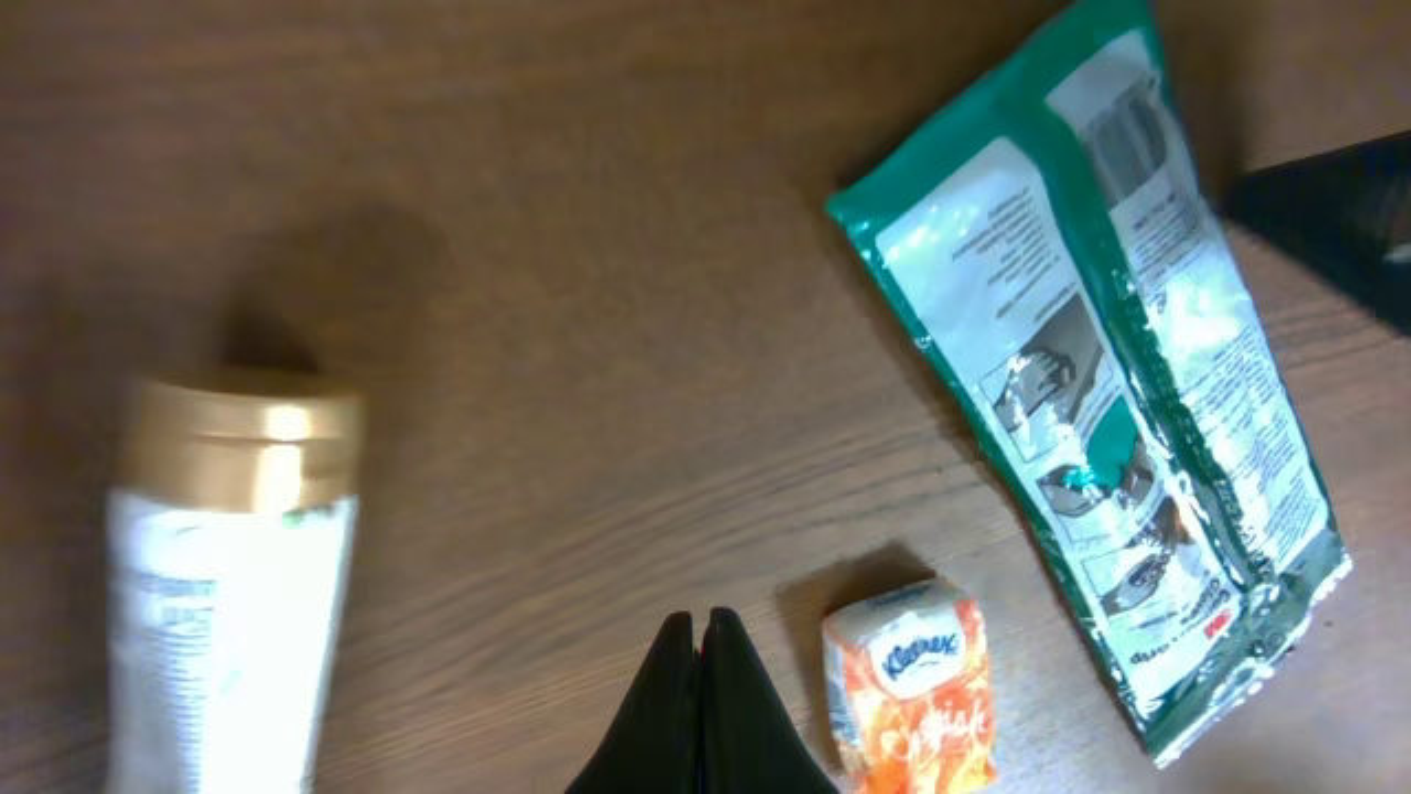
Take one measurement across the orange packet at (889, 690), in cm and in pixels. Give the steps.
Physical size ≈ 5.6 cm
Edge pixels: (827, 696), (987, 683)
Size in the image = √((987 - 827)² + (696 - 683)²) = 161 px
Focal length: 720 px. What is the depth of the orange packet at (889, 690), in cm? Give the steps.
Distance = focal length × physical size / size in the image = 720 × 5.6 / 161 = 25.0 cm
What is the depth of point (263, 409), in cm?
15.5
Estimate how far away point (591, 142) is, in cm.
21.1
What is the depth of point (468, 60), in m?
0.198
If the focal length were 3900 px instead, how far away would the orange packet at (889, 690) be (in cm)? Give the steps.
Distance = focal length × physical size / size in the image = 3900 × 5.6 / 161 = 135.7 cm
